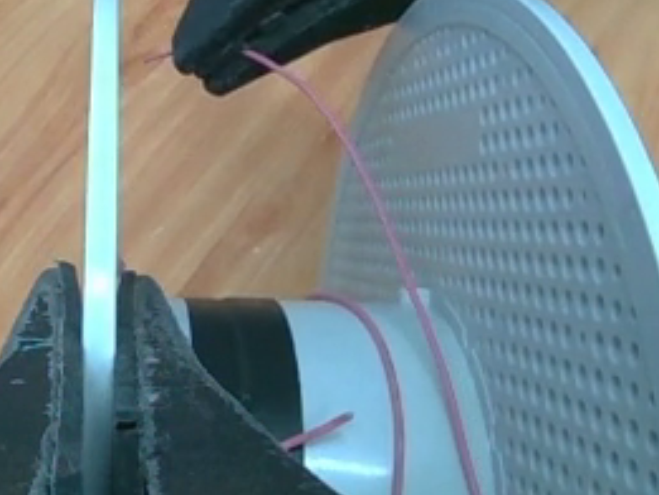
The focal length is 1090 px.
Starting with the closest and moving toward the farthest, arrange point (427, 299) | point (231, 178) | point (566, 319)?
point (566, 319) → point (427, 299) → point (231, 178)

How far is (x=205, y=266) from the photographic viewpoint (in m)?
0.421

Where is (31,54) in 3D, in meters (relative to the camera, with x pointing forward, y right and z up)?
(0.498, -0.141, 0.091)

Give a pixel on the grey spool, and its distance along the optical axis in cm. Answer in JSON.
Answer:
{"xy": [539, 261], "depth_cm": 16.1}

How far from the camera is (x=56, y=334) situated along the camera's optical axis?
114mm

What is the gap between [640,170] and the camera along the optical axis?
137mm

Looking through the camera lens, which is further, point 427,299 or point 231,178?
point 231,178

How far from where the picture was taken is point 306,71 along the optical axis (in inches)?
18.93

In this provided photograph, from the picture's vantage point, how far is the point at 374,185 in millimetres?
224

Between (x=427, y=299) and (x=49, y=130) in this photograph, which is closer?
(x=427, y=299)

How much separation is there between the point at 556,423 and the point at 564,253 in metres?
0.022

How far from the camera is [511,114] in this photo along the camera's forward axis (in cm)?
16.9

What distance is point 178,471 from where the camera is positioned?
83mm

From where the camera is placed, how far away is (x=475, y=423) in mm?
179

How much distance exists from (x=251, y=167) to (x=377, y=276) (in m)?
0.238

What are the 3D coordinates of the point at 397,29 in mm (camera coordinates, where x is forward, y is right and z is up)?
(215, 12, 42)

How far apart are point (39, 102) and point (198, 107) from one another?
0.074 meters

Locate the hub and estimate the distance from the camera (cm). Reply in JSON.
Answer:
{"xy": [339, 369], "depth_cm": 18.3}
